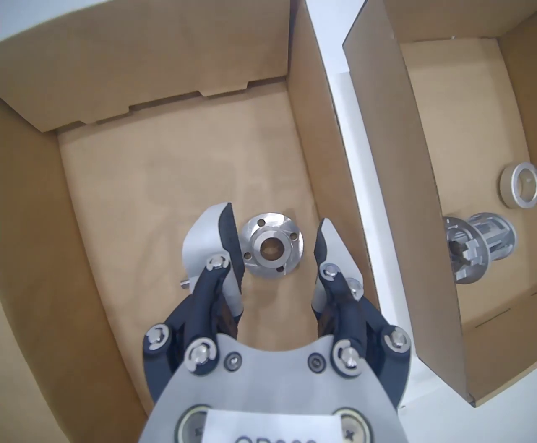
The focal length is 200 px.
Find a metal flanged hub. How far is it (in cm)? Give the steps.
Location: (271, 239)
Edge pixels: (265, 213), (279, 277)
Apparent size = sqrt((279 - 265)^2 + (277 - 213)^2) = 66 px
True size ≈ 5.3 cm
Distance from the camera = focal length * true size / apparent size = 200 * 5.3 / 66 = 16.1 cm
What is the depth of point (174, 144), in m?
0.16
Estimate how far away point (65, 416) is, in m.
0.11
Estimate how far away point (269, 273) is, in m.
0.16
